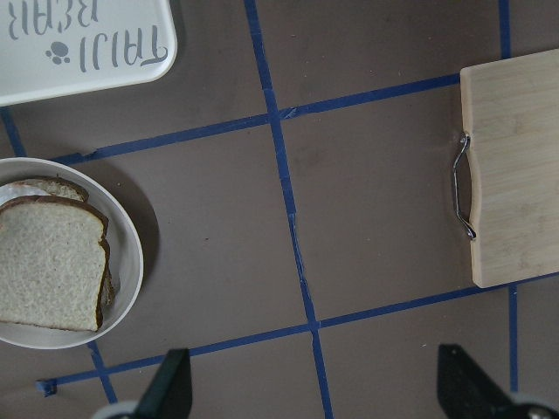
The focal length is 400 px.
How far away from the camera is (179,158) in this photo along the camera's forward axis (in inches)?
15.62

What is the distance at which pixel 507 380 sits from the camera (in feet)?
1.65

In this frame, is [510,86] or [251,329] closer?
[510,86]

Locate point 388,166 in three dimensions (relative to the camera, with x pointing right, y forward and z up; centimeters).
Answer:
(10.7, 41.6, 4.2)

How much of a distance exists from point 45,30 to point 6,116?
0.09 m

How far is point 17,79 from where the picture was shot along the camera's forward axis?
0.36 metres

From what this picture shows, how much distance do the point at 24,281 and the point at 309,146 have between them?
30.0 cm

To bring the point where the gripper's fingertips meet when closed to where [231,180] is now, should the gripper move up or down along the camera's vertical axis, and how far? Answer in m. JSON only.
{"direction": "up", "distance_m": 0.087}

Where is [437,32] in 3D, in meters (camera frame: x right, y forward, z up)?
(0.146, 0.384, 0.166)

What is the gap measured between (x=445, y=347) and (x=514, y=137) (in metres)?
0.34

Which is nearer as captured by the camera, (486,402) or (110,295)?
(486,402)

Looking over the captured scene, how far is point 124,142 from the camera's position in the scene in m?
0.39

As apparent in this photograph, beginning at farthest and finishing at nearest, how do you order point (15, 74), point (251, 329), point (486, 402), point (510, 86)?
point (251, 329), point (510, 86), point (15, 74), point (486, 402)

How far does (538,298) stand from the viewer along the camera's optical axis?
47.4 centimetres

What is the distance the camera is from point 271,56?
37.8 centimetres

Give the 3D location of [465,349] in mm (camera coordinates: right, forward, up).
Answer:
(218, 486, -172)

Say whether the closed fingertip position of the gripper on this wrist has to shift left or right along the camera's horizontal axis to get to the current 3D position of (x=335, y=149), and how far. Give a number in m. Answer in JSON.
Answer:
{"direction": "right", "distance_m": 0.041}

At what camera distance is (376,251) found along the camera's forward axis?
0.44 m

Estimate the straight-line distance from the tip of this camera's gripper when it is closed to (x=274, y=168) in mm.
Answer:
267

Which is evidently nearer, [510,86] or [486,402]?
[486,402]

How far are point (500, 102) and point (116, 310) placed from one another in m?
0.44

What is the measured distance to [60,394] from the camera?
46.0cm

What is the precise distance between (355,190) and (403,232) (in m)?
0.07

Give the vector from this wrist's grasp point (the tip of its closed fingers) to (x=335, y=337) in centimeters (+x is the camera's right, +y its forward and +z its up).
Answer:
(4.9, 30.6, -9.1)

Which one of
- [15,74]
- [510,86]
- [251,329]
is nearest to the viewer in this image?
[15,74]

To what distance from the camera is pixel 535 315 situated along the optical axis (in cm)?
48.1

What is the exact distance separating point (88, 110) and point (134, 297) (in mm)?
186
